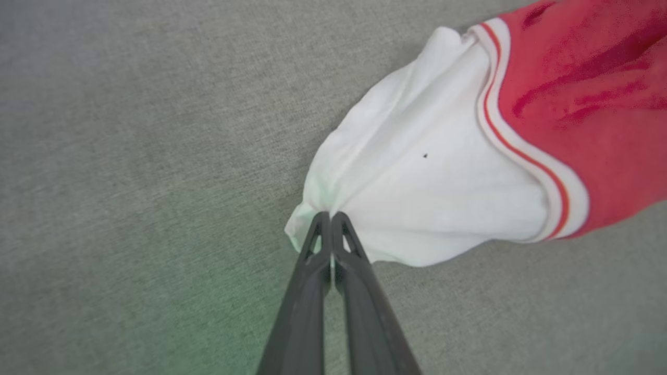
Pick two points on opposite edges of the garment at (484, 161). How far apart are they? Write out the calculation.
Actual size ≈ 12.3 cm
Opposite edges: (460, 36), (500, 238)
Apparent size = √((500 - 460)² + (238 - 36)²) = 206 px
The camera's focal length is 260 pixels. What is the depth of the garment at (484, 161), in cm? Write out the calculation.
Depth = focal length · actual size / apparent size = 260 · 12.3 / 206 = 15.5 cm
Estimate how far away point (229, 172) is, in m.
0.125
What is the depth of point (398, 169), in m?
0.127
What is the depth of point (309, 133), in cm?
13.6
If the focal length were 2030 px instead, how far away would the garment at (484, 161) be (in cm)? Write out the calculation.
Depth = focal length · actual size / apparent size = 2030 · 12.3 / 206 = 121.2 cm
